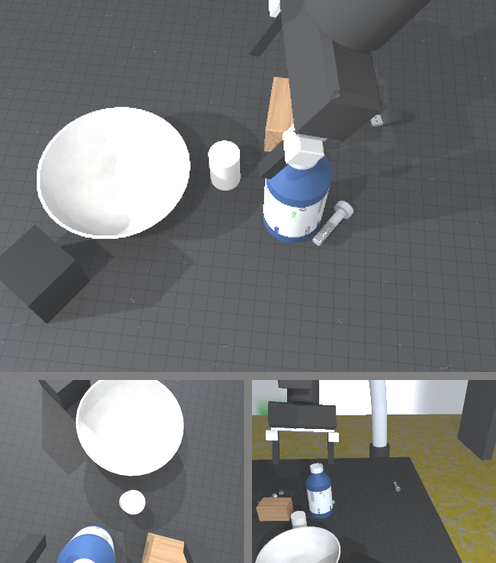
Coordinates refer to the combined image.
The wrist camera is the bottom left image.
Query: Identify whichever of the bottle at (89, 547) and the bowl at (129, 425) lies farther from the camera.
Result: bowl
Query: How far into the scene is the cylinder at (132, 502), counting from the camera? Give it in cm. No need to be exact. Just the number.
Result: 27
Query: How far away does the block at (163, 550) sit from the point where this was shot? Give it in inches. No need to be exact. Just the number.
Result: 11
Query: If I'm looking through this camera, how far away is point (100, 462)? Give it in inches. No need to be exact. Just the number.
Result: 11
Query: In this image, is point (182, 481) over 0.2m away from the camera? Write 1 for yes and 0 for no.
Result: 1
